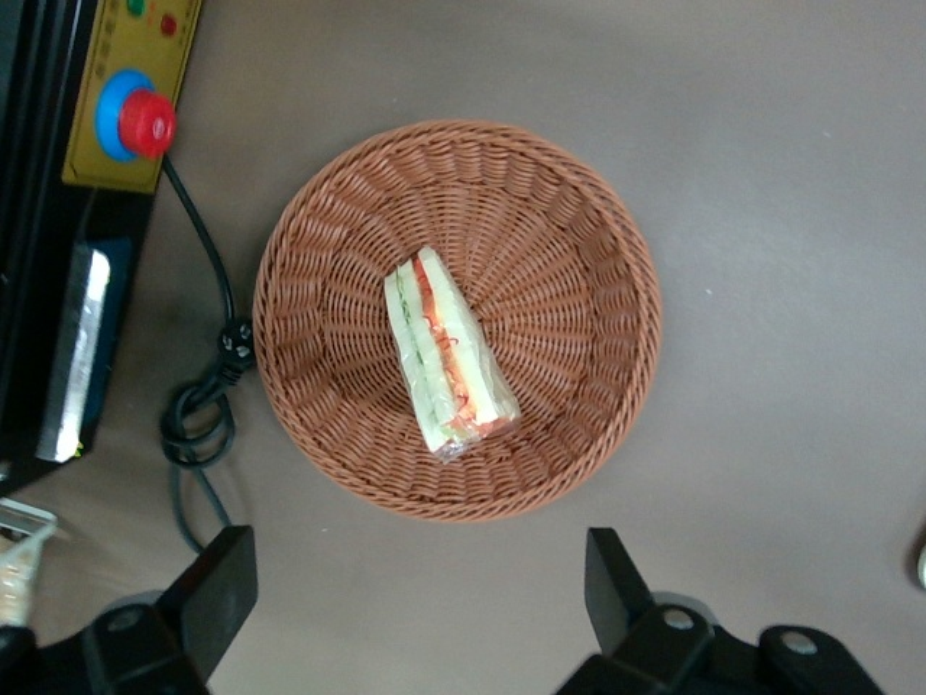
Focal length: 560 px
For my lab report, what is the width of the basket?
29 cm
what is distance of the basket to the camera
44 cm
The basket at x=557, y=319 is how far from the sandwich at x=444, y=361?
12 cm
